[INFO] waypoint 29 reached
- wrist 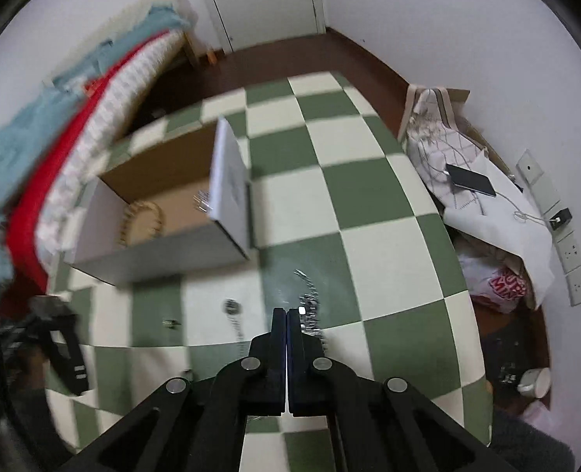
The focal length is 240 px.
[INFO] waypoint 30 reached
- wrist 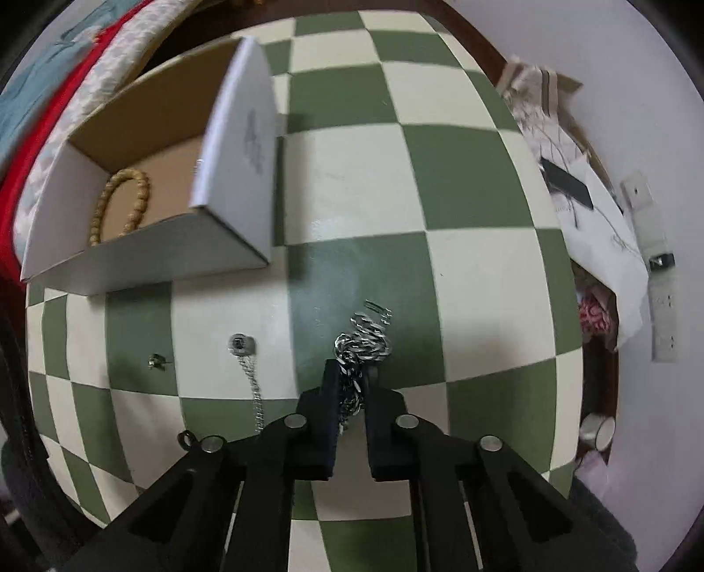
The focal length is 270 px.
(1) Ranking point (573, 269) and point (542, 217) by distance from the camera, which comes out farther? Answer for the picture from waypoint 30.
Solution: point (573, 269)
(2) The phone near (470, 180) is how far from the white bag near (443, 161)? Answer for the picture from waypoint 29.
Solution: about 9 centimetres
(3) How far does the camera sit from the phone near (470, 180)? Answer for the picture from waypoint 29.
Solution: about 48 centimetres
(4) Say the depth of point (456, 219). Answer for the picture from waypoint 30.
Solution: about 14 centimetres
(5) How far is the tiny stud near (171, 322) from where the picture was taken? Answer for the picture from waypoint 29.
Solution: about 19 centimetres
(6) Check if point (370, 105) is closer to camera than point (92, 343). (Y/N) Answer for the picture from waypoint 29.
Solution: N
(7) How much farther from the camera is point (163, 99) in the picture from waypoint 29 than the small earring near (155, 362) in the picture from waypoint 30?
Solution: 129 centimetres
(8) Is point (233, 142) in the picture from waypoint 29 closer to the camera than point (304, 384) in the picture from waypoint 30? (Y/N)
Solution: N
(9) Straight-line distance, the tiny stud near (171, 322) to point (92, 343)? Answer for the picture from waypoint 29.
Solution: about 14 centimetres
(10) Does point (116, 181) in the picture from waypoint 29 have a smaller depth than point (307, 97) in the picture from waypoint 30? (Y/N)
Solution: N
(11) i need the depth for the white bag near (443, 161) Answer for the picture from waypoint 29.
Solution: about 52 centimetres
